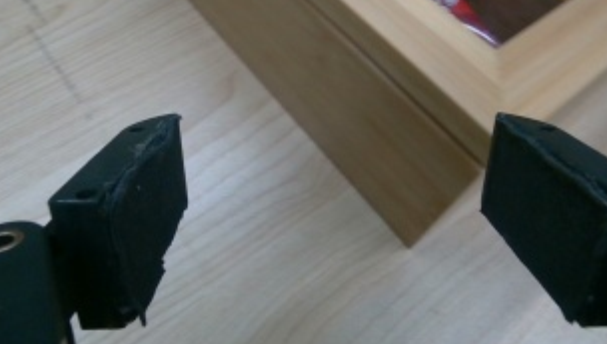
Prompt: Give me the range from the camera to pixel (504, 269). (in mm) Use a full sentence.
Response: Looking through the camera, pixel (504, 269) is about 185 mm away.

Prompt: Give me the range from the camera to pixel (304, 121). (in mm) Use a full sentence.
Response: Looking through the camera, pixel (304, 121) is about 202 mm away.

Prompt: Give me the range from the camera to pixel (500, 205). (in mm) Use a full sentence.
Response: Looking through the camera, pixel (500, 205) is about 96 mm away.

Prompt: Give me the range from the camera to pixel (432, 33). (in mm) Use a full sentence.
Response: Looking through the camera, pixel (432, 33) is about 128 mm away.

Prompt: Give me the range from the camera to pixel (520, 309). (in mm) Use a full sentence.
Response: Looking through the camera, pixel (520, 309) is about 178 mm away.

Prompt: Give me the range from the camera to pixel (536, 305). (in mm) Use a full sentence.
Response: Looking through the camera, pixel (536, 305) is about 179 mm away.

